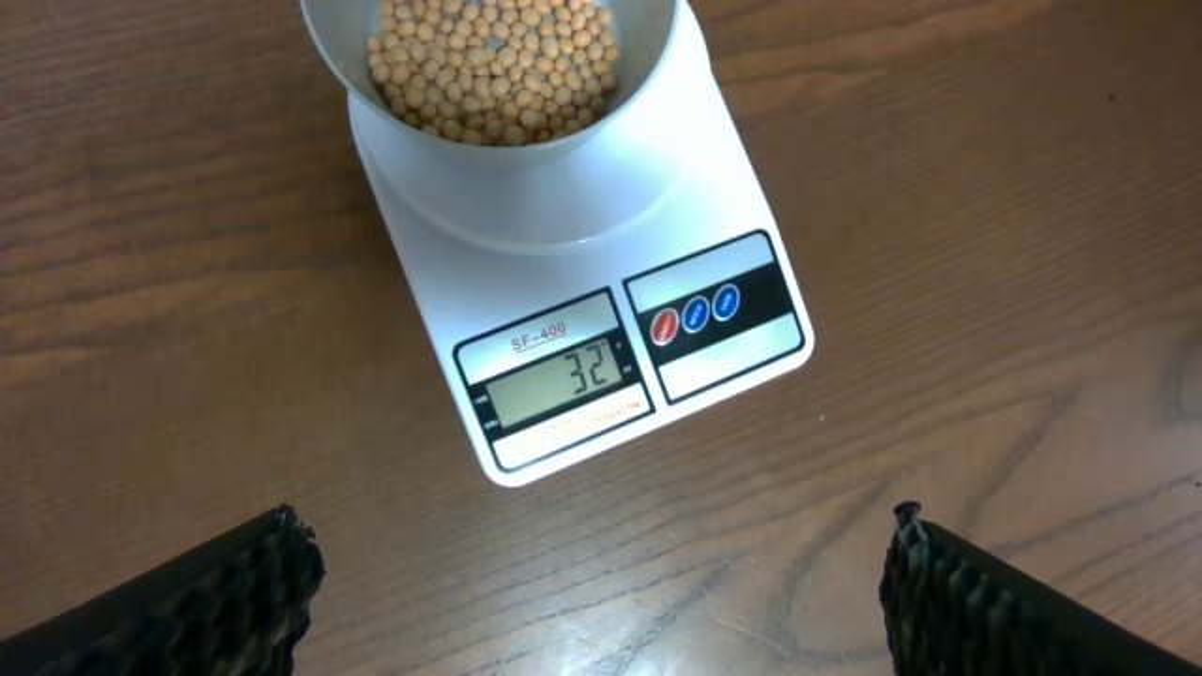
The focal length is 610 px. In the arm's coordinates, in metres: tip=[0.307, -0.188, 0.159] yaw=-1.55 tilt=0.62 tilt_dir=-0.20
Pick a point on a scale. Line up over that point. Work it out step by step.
Scale: at (590, 250)
Going straight down, the gripper lands at: (544, 478)
Gap right in the image: about 0.016 m
Gap up in the image: about 0.091 m
Image right, in the arm's axes = (cos(yaw), sin(yaw)) = (cos(-1.55), sin(-1.55)) = (0.021, -1.000)
Image up, in the arm's axes = (-sin(yaw), cos(yaw)) = (1.000, 0.021)
Move = gap right * image right + gap up * image up = 0.016 * (0.021, -1.000) + 0.091 * (1.000, 0.021) = (0.091, -0.014) m
Goal = tip + move = (0.307, -0.188) + (0.091, -0.014) = (0.398, -0.202) m
Length of the move = sqrt(0.091^2 + (-0.014)^2) = 0.092 m
Lined up to begin with (within 0.02 m)? 0.092 >= 0.02, so no
